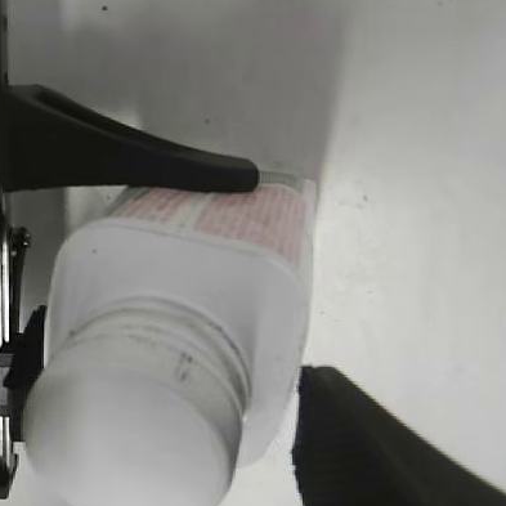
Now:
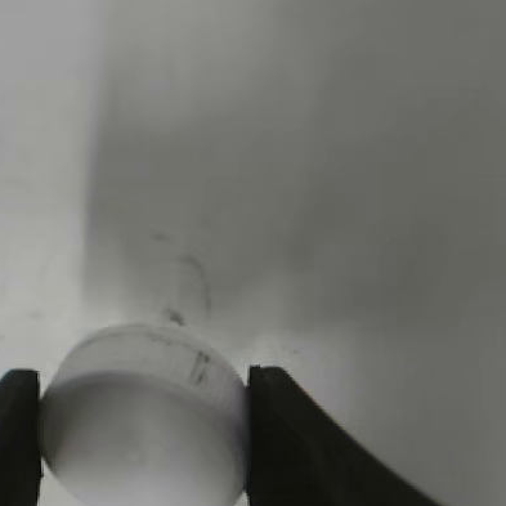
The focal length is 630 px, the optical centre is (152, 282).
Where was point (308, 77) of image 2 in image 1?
out of view
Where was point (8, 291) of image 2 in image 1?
out of view
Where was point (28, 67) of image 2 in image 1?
out of view
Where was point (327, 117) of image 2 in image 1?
out of view
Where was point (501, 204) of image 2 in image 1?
out of view
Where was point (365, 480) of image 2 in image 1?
on the gripper
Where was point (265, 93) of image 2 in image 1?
out of view
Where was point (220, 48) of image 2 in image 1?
out of view
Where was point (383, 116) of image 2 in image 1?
out of view
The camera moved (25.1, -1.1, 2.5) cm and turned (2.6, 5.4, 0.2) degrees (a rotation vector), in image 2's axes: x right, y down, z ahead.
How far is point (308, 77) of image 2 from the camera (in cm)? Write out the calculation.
Match in image 1: out of view, so can't triangulate
Estimated depth ≈ 12.2 cm
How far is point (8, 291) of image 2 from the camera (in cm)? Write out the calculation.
Match in image 1: out of view, so can't triangulate
Estimated depth ≈ 15.0 cm
